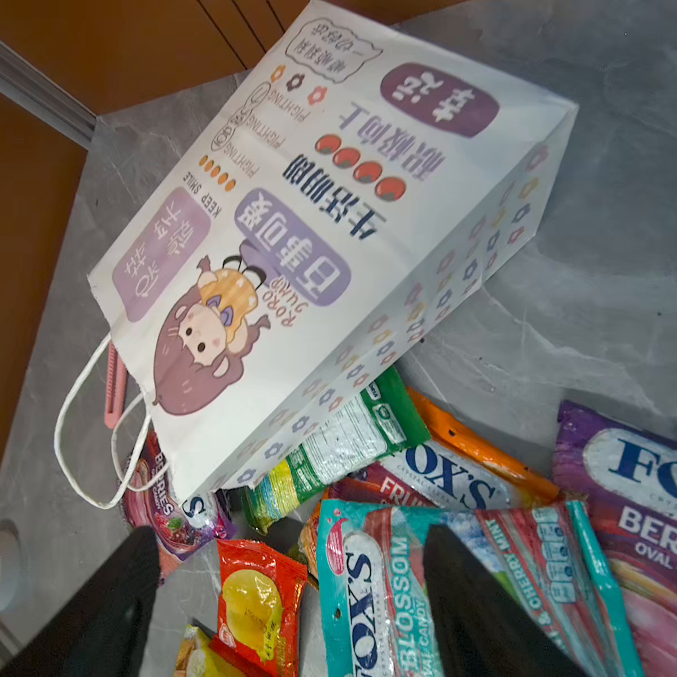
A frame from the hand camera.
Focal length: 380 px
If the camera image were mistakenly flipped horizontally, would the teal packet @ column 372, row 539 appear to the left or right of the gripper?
left
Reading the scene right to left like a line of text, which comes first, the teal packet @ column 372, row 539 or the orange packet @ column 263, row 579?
the teal packet
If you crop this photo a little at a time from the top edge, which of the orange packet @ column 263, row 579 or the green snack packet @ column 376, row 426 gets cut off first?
the green snack packet
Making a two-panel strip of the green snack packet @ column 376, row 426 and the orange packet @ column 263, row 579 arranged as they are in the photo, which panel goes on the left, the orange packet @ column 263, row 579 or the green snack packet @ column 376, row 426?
the orange packet
